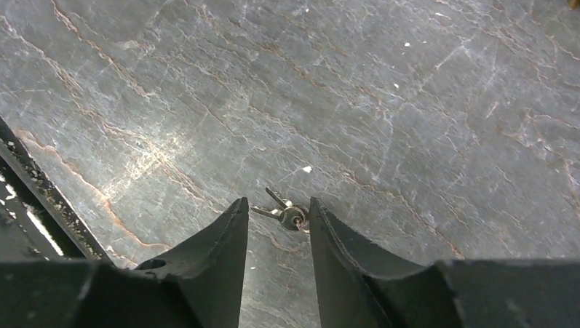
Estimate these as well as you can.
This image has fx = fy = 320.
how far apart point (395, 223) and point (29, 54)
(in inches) approx. 9 inches
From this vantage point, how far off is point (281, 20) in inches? approx. 7 inches
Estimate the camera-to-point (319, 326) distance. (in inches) approx. 7 inches
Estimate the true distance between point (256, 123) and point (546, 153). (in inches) approx. 7 inches
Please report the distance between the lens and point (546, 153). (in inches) approx. 8 inches
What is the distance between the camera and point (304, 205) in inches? approx. 7 inches
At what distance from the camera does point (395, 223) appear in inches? approx. 7 inches
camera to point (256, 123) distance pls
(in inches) approx. 7 inches
